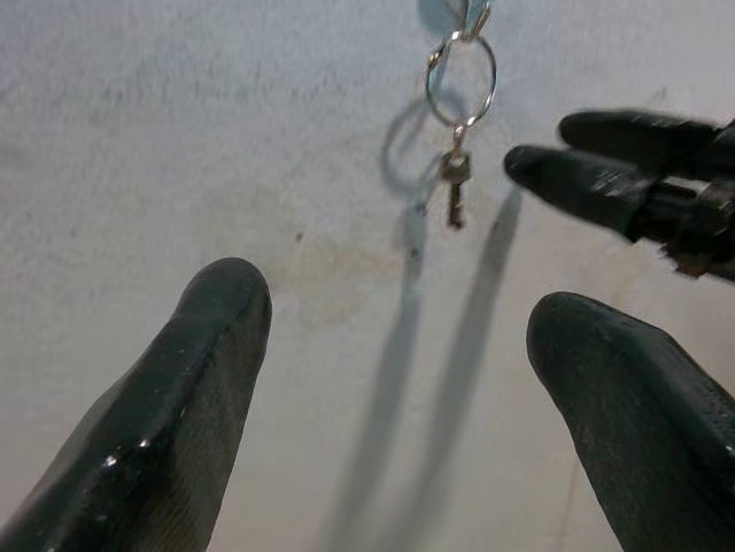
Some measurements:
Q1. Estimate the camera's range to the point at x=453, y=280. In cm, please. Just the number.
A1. 26.9

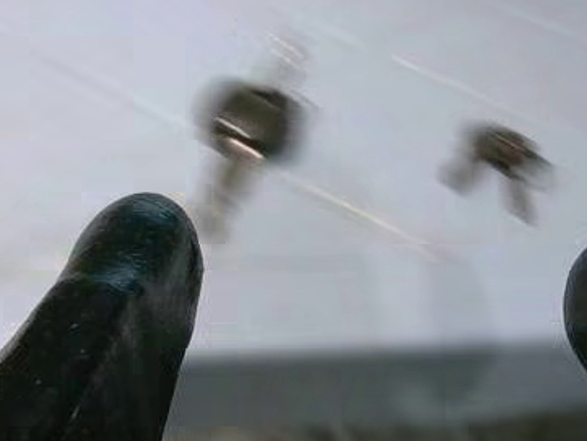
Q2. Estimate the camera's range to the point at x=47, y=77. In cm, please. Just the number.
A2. 27.0

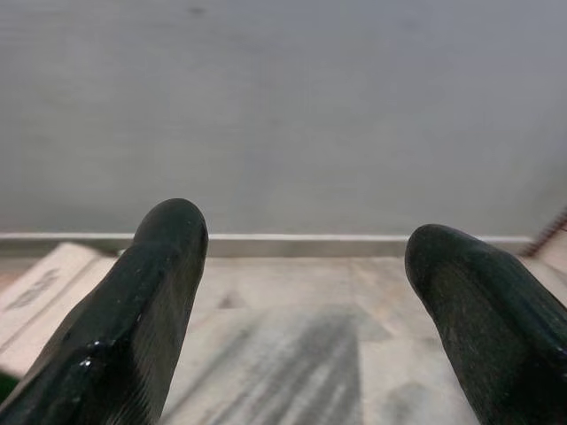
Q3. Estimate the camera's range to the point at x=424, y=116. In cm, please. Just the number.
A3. 86.0

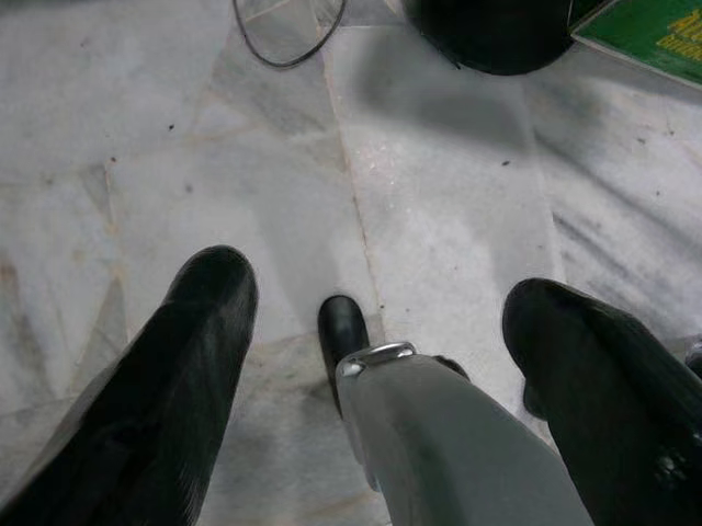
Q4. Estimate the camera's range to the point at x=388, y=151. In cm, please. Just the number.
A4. 64.4

